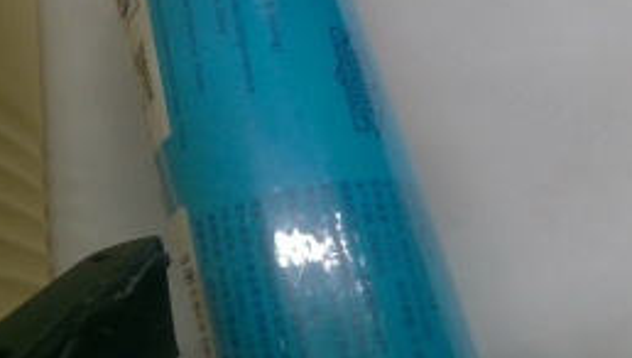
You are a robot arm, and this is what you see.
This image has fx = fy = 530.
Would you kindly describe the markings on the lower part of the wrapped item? Rows of small dark printed text
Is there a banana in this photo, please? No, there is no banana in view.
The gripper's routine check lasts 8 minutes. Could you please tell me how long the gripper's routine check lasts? The routine check lasts 8 minutes.
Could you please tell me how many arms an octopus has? An octopus has eight arms.
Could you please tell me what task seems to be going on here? Possibly picking up a packaged item
Which one is more in the foreground, point x=209, y=72 or point x=8, y=155? Tell me briefly. Point x=209, y=72 is in front.
